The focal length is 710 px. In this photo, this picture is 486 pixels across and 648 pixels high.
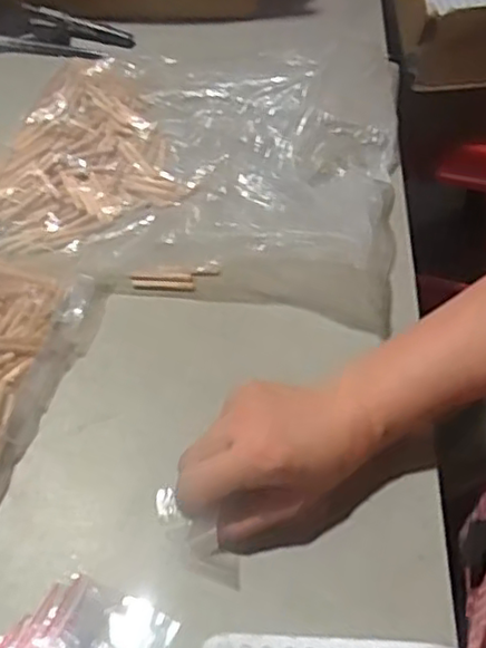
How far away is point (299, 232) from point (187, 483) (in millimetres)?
191

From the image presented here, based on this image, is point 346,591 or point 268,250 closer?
point 346,591

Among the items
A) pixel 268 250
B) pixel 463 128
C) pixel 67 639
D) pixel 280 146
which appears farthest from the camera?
pixel 463 128

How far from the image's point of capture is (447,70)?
0.991m

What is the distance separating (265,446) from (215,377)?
11.3 cm

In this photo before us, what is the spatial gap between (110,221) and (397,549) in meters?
0.333

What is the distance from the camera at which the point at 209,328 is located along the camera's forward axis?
552 millimetres

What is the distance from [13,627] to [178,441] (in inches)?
5.86

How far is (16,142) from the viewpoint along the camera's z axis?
2.140 ft

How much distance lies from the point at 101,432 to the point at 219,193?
0.211 meters

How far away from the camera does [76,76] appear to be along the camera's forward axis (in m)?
0.691

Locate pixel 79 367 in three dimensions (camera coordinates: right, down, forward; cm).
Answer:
(-12.3, 3.2, 53.0)

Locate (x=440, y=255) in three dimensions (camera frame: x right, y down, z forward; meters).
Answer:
(0.444, -0.158, 1.625)

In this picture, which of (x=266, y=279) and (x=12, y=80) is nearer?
(x=266, y=279)

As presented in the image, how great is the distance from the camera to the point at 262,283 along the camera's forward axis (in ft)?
1.846

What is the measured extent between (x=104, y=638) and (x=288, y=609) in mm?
109

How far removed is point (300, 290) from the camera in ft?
1.835

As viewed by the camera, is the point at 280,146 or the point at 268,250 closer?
the point at 268,250

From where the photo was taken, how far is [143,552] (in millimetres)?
453

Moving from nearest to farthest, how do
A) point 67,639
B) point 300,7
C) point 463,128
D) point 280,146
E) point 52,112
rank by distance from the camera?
point 67,639 < point 280,146 < point 52,112 < point 300,7 < point 463,128

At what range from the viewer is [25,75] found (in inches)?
28.15

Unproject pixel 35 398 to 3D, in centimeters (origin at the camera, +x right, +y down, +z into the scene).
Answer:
(-14.9, 5.3, 50.5)

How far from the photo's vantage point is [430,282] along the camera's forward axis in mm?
1314
